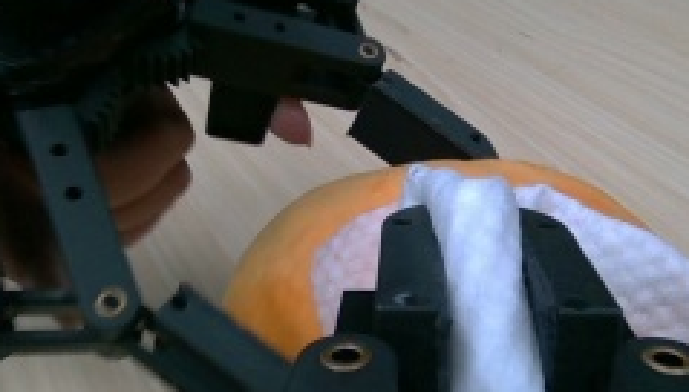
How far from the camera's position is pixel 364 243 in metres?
0.109

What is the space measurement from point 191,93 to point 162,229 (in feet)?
0.382

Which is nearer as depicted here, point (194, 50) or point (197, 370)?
point (197, 370)

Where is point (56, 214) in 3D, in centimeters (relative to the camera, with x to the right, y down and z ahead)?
(-5.4, 0.4, 12.3)

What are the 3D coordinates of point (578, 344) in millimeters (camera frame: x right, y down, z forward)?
(27, 17, 71)

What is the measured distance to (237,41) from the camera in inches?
6.18

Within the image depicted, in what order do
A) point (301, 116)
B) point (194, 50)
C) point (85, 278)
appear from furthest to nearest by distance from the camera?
point (301, 116), point (194, 50), point (85, 278)

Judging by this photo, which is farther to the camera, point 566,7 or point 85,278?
point 566,7

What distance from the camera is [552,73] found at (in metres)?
0.364

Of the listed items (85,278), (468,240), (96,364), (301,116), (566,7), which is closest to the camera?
(468,240)

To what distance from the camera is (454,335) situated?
0.269 feet

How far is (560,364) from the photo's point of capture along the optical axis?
72 mm

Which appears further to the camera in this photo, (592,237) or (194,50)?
(194,50)

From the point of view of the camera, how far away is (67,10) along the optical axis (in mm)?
136

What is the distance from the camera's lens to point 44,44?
131 mm

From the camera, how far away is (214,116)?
187 mm

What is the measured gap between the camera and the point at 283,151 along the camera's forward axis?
0.334 metres

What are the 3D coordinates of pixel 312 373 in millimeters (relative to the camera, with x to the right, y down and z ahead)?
(-3, 18, 65)

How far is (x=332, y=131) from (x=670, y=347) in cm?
28.6

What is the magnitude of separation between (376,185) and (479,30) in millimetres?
315

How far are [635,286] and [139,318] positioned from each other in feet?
0.292

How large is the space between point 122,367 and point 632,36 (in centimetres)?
34.7

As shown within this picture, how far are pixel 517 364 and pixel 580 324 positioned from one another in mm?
11
